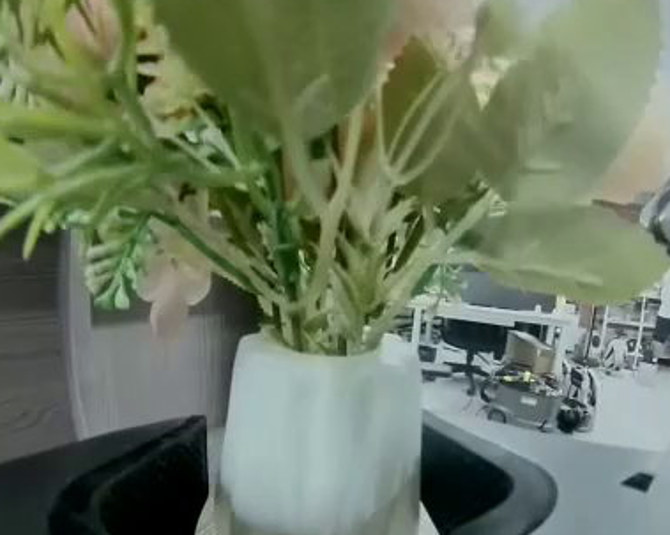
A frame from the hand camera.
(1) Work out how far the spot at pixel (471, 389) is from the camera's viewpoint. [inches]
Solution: 75.4 in
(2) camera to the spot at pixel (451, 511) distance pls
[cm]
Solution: 6.4 cm
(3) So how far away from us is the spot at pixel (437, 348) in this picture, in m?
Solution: 2.306 m
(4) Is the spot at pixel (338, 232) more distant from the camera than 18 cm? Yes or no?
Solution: no
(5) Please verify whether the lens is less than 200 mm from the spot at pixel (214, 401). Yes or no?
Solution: no
